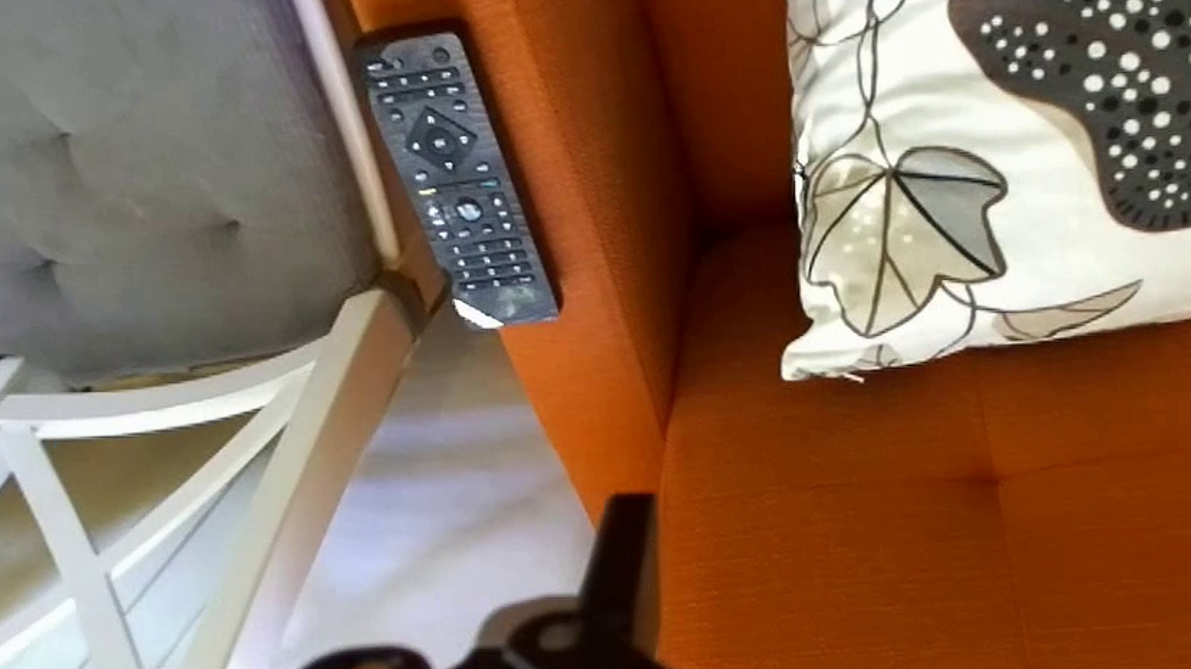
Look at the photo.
The estimate for the length of the remote is 0.158 m.
The depth of the remote is 0.471 m.
